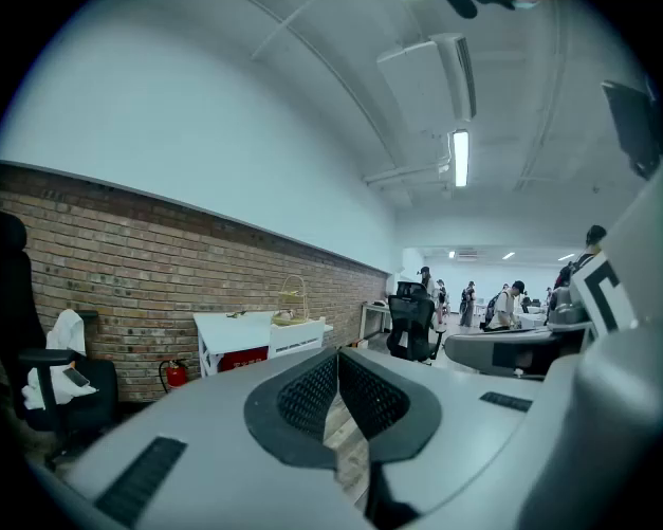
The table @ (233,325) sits 3 ft from the camera.
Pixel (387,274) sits 12 ft from the camera.
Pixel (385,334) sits 11 ft from the camera.
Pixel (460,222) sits 9 ft from the camera.
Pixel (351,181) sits 7 ft from the camera.
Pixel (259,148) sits 3 ft from the camera.
